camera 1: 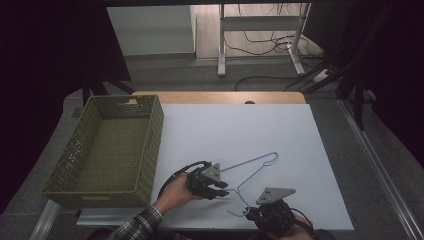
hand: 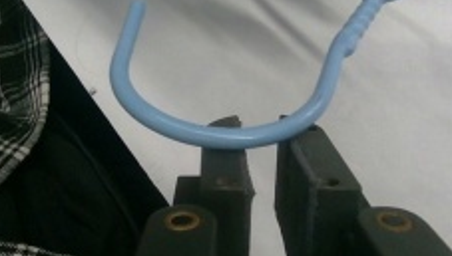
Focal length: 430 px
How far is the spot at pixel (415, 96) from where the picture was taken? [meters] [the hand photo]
roughly 0.174 metres
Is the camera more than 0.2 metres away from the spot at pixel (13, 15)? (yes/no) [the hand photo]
yes
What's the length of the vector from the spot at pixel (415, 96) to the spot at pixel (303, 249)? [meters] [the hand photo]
roughly 0.117 metres
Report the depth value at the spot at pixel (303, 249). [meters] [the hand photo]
roughly 0.080 metres
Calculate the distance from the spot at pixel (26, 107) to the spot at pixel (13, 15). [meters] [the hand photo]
roughly 0.092 metres
